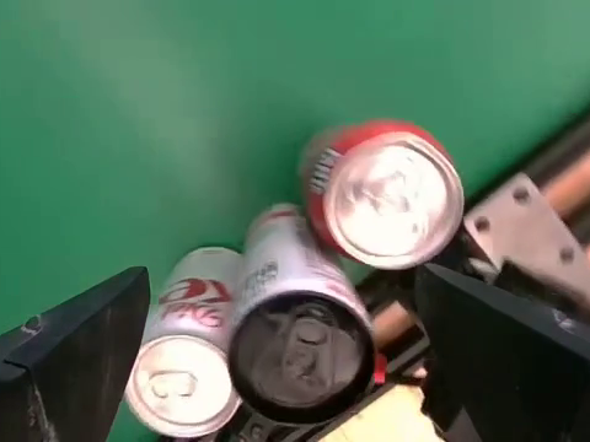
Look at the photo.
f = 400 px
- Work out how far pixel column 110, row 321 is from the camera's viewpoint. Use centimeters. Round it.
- 8 cm
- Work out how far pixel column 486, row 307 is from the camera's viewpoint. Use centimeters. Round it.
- 8 cm
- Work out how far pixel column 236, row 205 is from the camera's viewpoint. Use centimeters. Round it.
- 29 cm
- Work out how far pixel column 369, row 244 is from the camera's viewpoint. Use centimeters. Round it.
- 18 cm
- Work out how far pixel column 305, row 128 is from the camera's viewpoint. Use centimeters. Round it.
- 28 cm
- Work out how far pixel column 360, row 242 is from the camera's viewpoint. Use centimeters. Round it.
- 18 cm
